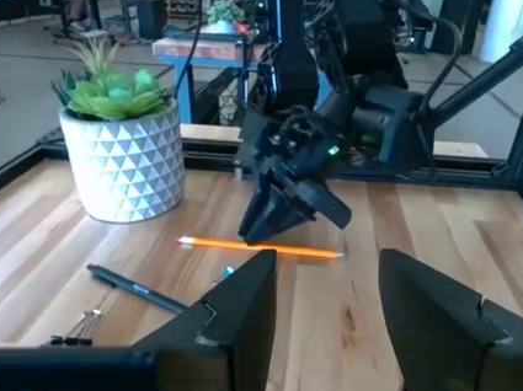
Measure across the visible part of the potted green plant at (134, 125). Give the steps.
True size ≈ 12.4 cm
Opposite edges: (65, 140), (177, 117)
Size in pixels = √((177 − 65)² + (140 − 117)²) = 114 px
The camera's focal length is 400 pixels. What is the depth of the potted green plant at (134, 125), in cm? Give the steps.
Distance = focal length × true size / size in pixels = 400 × 12.4 / 114 = 43.5 cm
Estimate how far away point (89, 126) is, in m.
0.42
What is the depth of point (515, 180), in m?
0.59
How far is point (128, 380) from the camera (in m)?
0.04
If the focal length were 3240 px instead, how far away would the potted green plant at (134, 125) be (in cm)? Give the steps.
Distance = focal length × true size / size in pixels = 3240 × 12.4 / 114 = 352.4 cm
